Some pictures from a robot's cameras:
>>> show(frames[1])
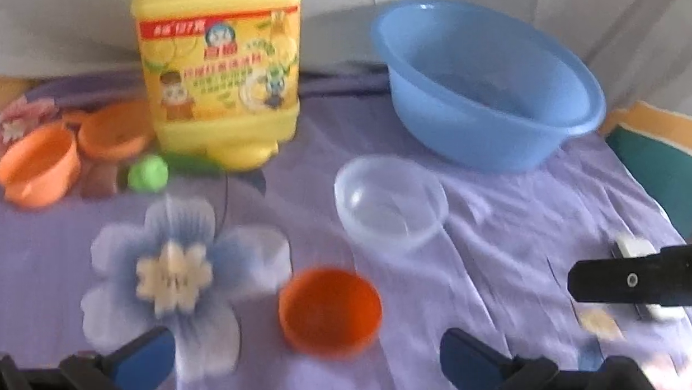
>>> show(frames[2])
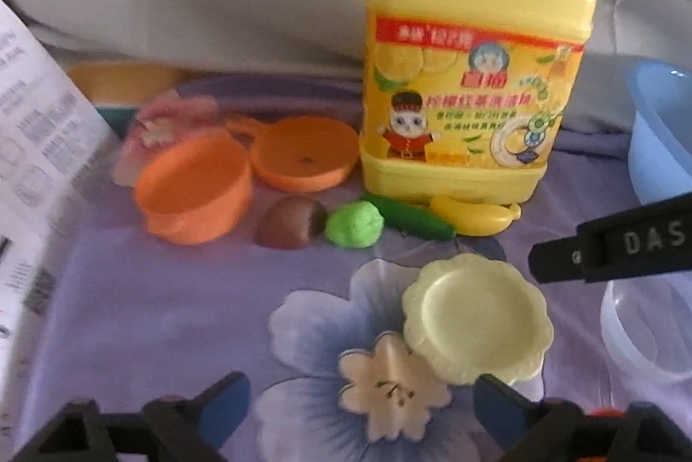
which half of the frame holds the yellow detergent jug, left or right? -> right
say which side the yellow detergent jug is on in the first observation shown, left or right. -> left
